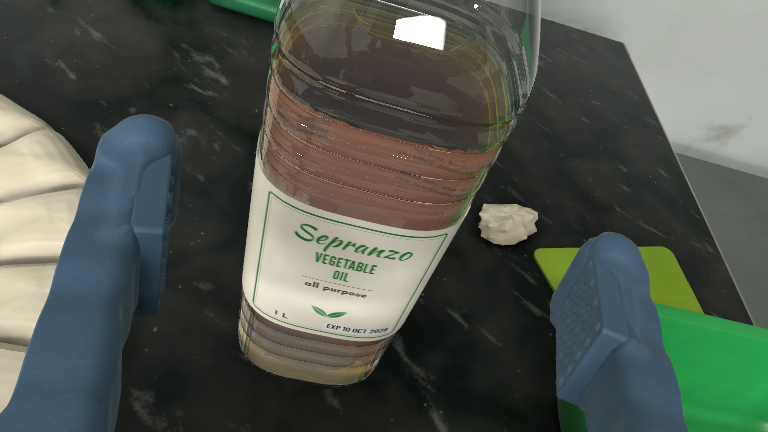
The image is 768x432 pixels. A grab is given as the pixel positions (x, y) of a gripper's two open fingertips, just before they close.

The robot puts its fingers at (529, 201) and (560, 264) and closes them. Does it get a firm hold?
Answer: No

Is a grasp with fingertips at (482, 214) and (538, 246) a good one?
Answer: No

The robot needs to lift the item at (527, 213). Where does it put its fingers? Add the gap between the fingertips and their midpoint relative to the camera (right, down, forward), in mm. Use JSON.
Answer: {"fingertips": [[491, 197], [528, 264]], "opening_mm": 62, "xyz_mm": [91, 10, 378]}

